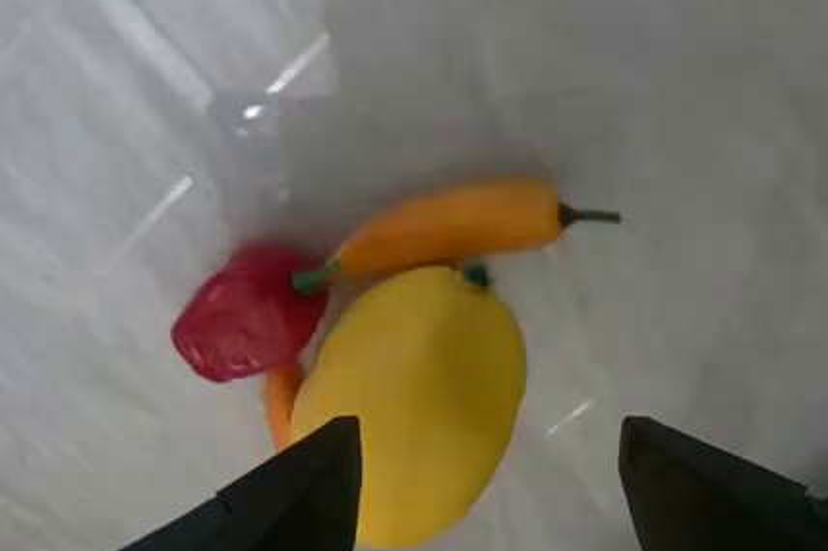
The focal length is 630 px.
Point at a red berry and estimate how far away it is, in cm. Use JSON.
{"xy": [244, 310], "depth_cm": 13.7}
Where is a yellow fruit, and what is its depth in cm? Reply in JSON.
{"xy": [403, 397], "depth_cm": 12.6}
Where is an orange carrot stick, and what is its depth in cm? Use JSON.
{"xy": [453, 221], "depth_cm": 14.2}
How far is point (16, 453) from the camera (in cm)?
17.4
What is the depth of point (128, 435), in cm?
17.4
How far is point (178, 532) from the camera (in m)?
0.067
